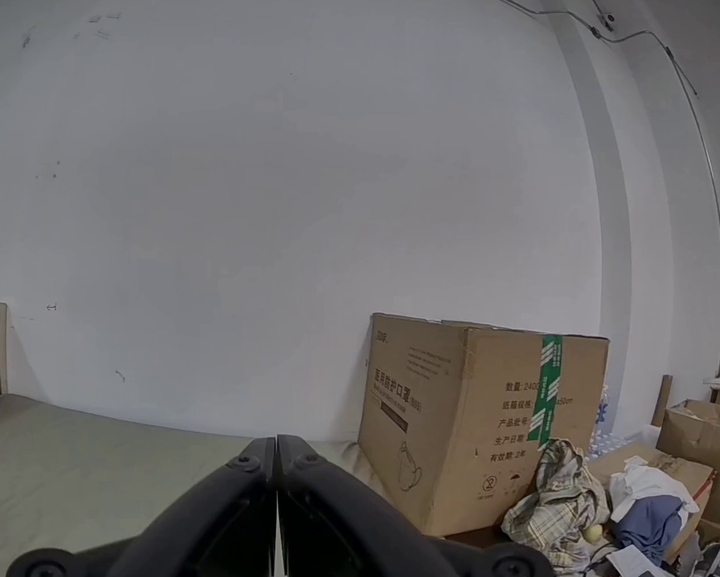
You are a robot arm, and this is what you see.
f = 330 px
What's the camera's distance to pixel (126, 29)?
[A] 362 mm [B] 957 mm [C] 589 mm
B

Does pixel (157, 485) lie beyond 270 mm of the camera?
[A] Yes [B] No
A

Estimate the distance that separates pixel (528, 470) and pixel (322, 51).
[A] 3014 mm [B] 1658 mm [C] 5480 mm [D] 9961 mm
B

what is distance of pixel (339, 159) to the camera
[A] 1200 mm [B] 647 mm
A

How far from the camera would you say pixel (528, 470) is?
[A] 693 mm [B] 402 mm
A

